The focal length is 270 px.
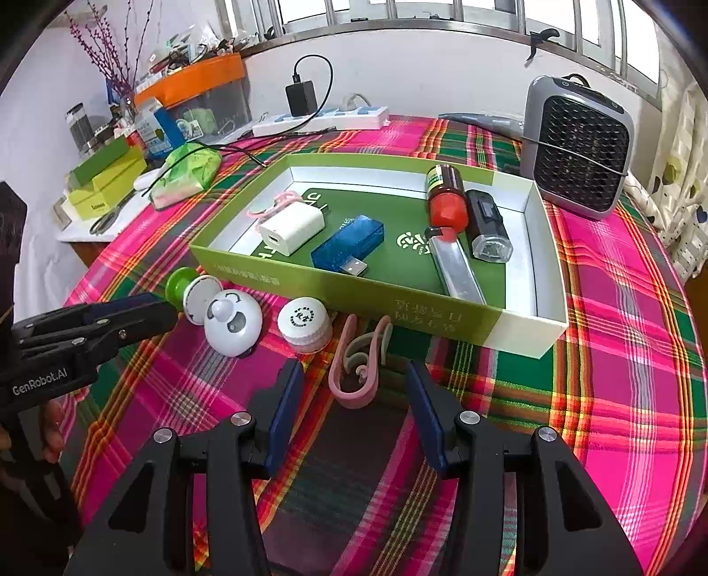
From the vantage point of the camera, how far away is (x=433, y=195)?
18.4 cm

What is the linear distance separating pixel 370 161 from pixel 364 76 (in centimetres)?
44.0

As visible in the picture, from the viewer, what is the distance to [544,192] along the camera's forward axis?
202 millimetres

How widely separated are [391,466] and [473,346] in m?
0.076

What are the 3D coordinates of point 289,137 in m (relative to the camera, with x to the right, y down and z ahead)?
(-0.109, -0.280, 0.408)

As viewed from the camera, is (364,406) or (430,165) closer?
(364,406)

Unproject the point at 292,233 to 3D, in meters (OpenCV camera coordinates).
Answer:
(-0.042, -0.045, 0.185)

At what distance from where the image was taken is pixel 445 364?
0.435ft

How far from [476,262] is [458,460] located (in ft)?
0.457

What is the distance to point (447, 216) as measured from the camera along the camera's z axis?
0.177 metres

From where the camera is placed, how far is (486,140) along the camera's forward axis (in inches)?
12.87

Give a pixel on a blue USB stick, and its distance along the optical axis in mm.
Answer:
(347, 246), 174 mm

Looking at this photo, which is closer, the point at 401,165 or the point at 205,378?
the point at 205,378

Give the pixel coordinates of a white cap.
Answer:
[305, 326]

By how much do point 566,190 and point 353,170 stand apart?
0.687 ft

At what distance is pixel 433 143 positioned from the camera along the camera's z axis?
12.49 inches

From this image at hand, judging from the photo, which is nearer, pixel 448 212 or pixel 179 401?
pixel 179 401

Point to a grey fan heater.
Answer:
[577, 149]

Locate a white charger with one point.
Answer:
[291, 228]

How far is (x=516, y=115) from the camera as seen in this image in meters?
0.417

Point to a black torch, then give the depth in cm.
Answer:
(486,224), 16.4 cm

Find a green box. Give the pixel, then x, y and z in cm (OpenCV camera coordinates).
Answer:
(344, 290), at (-0.4, -0.3, 14.0)

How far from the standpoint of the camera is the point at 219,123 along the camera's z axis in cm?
49.3
